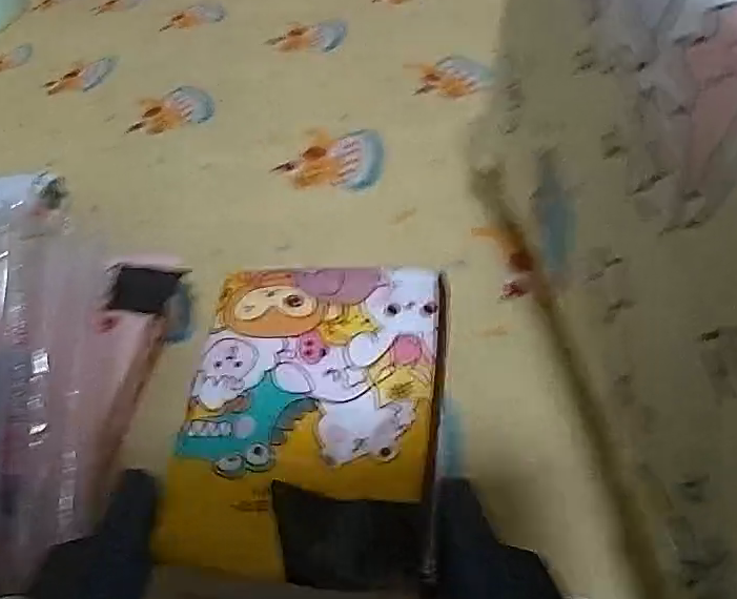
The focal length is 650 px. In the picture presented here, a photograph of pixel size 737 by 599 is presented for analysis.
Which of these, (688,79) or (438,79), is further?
(438,79)

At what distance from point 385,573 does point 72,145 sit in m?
0.216

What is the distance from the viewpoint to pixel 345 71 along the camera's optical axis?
268mm

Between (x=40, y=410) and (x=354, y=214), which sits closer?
(x=40, y=410)

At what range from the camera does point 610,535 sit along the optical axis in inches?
4.79

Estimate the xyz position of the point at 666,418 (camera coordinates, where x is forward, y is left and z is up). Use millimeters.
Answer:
(100, -50, -19)

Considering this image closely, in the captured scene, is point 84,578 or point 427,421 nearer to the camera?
point 84,578

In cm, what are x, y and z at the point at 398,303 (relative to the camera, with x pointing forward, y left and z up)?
(13.5, -0.6, -0.1)

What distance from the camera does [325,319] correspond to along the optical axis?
0.433ft

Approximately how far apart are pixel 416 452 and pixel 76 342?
2.99 inches

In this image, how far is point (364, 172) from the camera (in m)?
0.212

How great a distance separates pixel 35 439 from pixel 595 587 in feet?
0.381

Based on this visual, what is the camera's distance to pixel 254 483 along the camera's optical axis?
107 mm

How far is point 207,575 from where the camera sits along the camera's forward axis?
3.95 inches

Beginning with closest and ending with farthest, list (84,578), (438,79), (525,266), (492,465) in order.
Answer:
(84,578)
(492,465)
(525,266)
(438,79)

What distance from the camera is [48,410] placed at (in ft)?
0.391

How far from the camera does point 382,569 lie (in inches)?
3.85

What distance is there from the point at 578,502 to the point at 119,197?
17.3 cm

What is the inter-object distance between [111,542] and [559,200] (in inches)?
4.36

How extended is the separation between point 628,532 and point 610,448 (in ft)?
0.068

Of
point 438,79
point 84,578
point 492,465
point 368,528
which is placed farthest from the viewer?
point 438,79

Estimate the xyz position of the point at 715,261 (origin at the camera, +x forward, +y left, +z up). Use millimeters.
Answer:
(81, -48, 6)

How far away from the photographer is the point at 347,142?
22.6 cm
